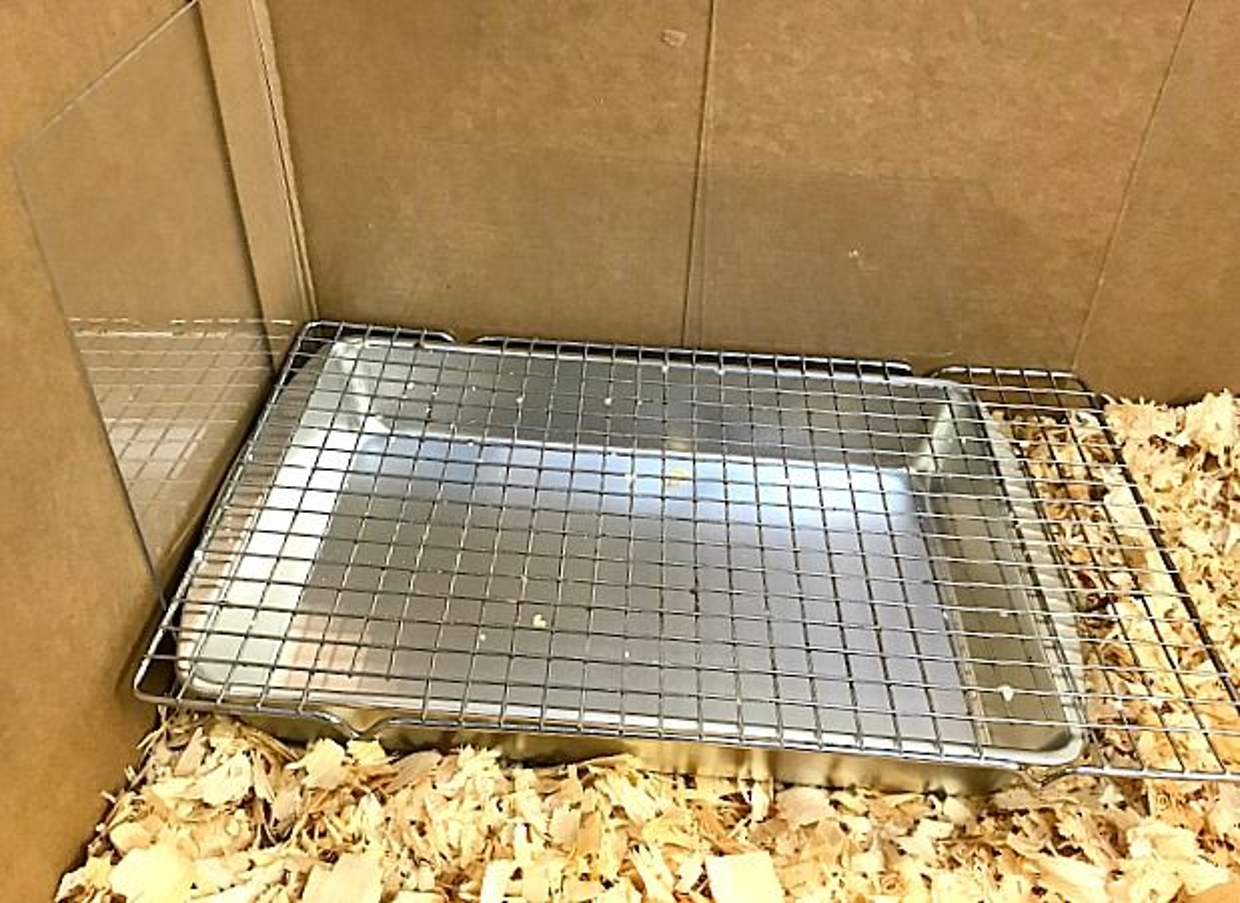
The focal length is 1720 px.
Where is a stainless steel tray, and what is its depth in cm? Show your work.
Position in the image: (636, 565)
Edges: (211, 517), (1068, 613)
Span in the image = √((1068 - 211)² + (613 - 517)²) = 862 px
True span ≈ 33.0 cm
Depth = focal length · true span / span in the image = 1720 · 33.0 / 862 = 65.8 cm
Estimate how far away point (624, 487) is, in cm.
69.7
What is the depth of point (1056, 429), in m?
0.735
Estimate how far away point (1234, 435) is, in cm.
74.0
